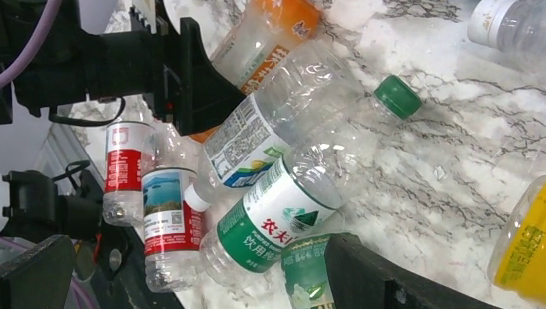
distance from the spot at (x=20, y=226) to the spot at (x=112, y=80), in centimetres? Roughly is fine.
Around 28 centimetres
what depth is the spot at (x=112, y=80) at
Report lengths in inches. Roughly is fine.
Around 13 inches
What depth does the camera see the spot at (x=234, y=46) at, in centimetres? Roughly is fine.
Around 42 centimetres
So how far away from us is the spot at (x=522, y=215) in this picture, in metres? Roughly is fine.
Around 0.23 metres
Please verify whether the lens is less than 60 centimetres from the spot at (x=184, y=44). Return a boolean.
True
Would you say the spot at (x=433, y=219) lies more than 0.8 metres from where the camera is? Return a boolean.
False
